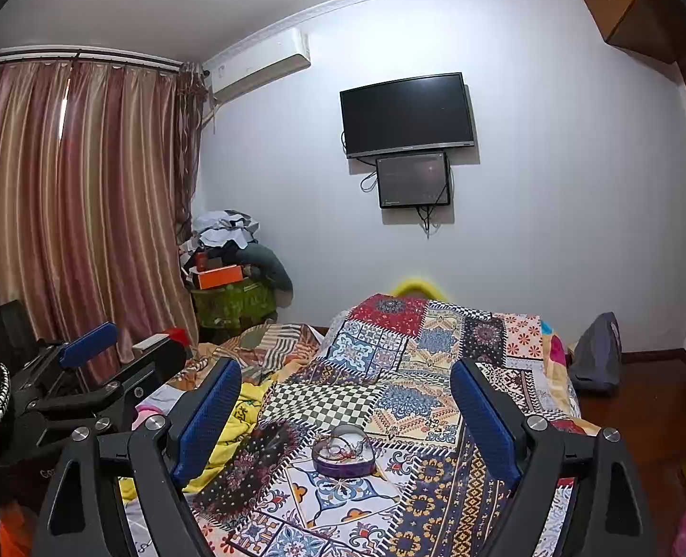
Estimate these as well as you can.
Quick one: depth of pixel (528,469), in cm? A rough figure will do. About 6 cm.
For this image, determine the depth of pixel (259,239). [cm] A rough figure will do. Maybe 207 cm.
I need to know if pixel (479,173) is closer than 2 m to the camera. Yes.
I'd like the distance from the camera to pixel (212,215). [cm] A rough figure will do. Maybe 188 cm.
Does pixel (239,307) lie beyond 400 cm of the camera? No.
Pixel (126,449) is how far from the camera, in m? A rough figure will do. About 0.06 m.
